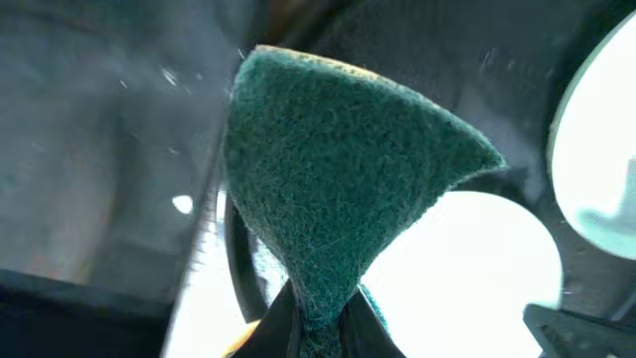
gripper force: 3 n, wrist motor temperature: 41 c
<question>Of the surface at [197, 139] and the surface at [275, 233], which has the smaller depth?</question>
<answer>The surface at [275, 233].</answer>
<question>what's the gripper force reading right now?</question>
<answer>3 n</answer>
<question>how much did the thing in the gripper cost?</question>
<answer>i can't tell its price from a photo.</answer>
<question>please estimate depth for the surface at [15, 81]</question>
<answer>15.8 centimetres.</answer>
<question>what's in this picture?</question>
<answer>a dark green scouring pad pinched in a gripper at the bottom edge, with round white dish-like things and a shiny dark surface behind it.</answer>
<question>checking depth order, the surface at [169, 90] or the green sponge at [338, 158] nearer the camera?</question>
<answer>The green sponge at [338, 158].</answer>
<question>How far is the surface at [181, 342] from where the picture was taken?</question>
<answer>21.2 centimetres.</answer>
